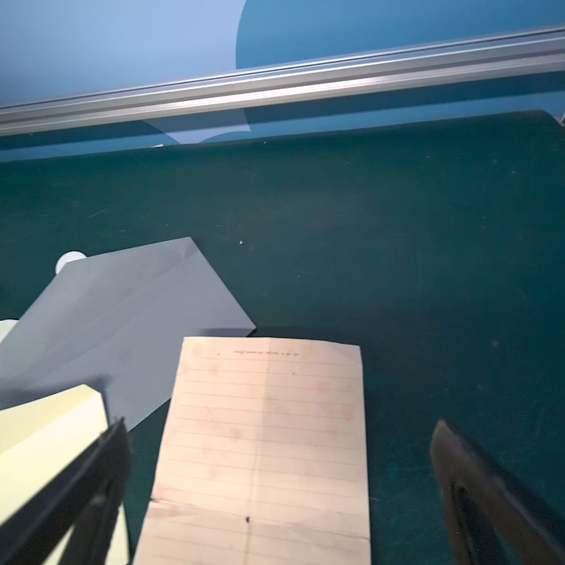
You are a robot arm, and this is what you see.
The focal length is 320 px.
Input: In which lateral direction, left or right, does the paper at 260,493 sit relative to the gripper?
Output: left
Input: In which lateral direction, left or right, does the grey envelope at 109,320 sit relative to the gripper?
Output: left
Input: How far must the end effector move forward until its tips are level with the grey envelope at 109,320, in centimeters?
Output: 18.9 centimeters
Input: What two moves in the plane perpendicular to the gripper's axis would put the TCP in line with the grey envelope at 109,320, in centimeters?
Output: left by 16.3 centimeters, down by 9.6 centimeters
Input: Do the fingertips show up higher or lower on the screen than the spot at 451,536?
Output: higher
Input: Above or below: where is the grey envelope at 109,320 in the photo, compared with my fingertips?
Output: above
